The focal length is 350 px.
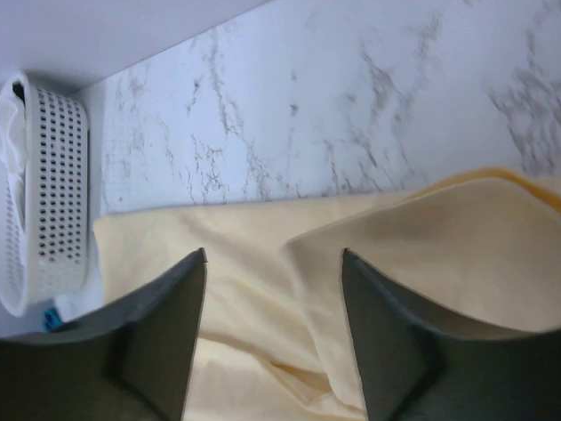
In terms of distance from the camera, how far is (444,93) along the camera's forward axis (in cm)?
18.6

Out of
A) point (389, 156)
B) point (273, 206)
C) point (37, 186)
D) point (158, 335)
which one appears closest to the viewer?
point (158, 335)

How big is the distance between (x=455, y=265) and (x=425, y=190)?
4.3 cm

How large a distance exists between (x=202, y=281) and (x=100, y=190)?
436 millimetres

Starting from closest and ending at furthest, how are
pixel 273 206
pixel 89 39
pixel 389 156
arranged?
pixel 389 156 → pixel 273 206 → pixel 89 39

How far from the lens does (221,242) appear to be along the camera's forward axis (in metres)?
0.31

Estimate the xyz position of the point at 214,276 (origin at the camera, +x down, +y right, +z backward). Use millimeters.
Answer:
(60, -60, -317)

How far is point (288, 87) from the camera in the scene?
0.855ft

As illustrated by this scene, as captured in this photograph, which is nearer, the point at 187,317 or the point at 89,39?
the point at 187,317

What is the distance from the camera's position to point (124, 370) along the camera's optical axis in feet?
0.23

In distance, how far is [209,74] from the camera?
327mm

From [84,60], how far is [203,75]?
20.8 cm

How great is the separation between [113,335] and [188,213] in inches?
11.17

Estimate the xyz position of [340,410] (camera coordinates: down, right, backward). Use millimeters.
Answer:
(119, 35, -205)

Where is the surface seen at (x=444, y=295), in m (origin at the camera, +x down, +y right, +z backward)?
(0.044, 0.085, -0.180)

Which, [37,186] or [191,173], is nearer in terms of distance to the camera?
[191,173]

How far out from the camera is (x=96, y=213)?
1.692 feet

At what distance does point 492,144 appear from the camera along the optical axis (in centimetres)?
17.1

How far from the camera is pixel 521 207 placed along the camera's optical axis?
15.7 cm

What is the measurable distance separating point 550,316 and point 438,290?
0.05 metres

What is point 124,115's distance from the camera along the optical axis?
451 millimetres

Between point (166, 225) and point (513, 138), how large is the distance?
0.32 meters
